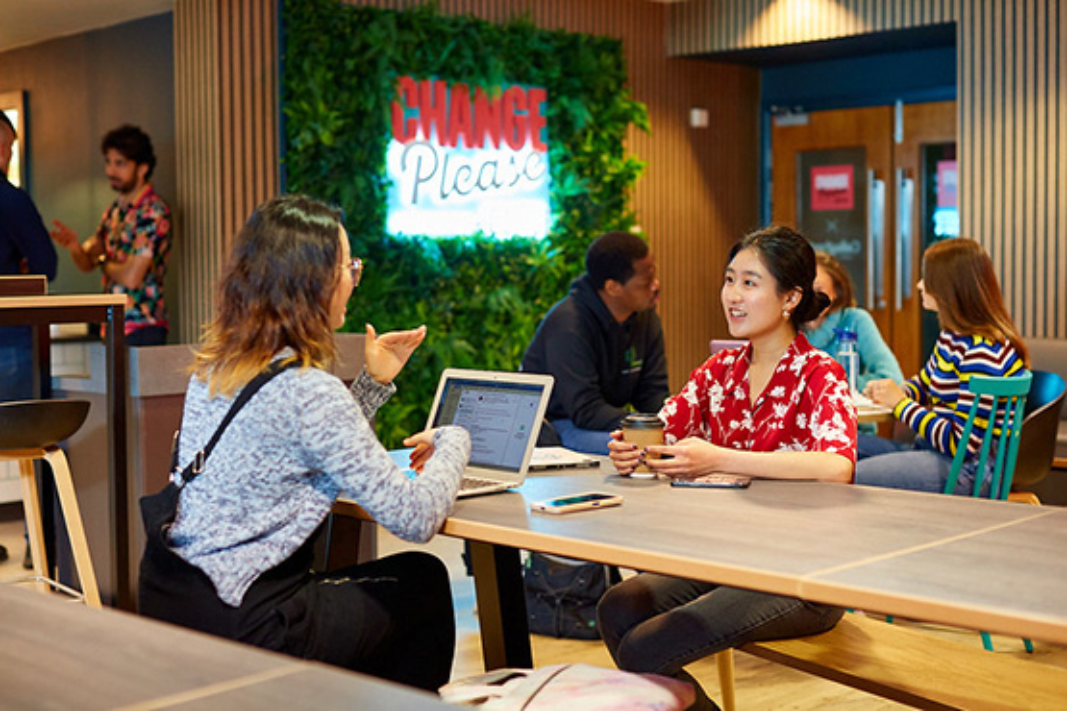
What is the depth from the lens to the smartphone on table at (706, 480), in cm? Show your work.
Edges: (670, 481), (751, 480)
Physical size parallel to the image plane ≈ 16.8 cm
Size in the image = √((751 − 670)² + (481 − 480)²) = 81 px
Focal length ≈ 1290 px
Depth = focal length × physical size ÷ size in the image = 1290 × 16.8 ÷ 81 = 267.6 cm
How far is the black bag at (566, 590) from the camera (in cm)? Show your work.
Edges: (523, 579), (622, 579)
Physical size parallel to the image plane ≈ 33.3 cm
Size in the image = 622 − 523 = 99 px
Depth = focal length × physical size ÷ size in the image = 1290 × 33.3 ÷ 99 = 433.9 cm
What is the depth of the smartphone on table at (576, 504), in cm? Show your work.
Edges: (531, 509), (620, 497)
Physical size parallel to the image plane ≈ 17.6 cm
Size in the image = √((620 − 531)² + (509 − 497)²) = 90 px
Depth = focal length × physical size ÷ size in the image = 1290 × 17.6 ÷ 90 = 252.3 cm
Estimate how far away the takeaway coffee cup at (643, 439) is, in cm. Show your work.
Edges: (641, 413), (644, 476)
Physical size parallel to the image plane ≈ 13.9 cm
Size in the image = √((644 − 641)² + (476 − 413)²) = 63 px
Depth = focal length × physical size ÷ size in the image = 1290 × 13.9 ÷ 63 = 284.6 cm
